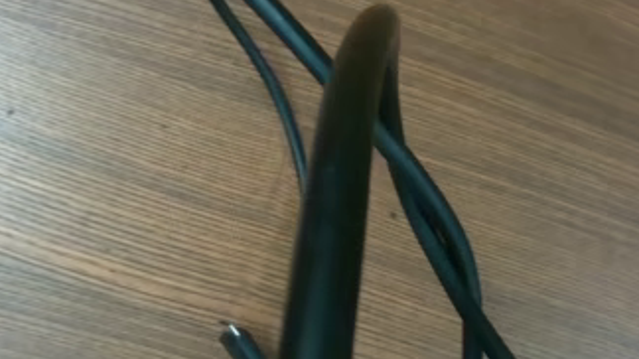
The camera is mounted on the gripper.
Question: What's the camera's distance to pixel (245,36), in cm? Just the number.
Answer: 29.9

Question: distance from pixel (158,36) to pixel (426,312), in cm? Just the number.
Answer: 17.9

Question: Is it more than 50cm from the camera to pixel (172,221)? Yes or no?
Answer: no

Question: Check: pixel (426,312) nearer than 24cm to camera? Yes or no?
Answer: no

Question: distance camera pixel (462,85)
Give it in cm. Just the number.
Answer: 31.8

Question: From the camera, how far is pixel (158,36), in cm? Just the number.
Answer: 29.3

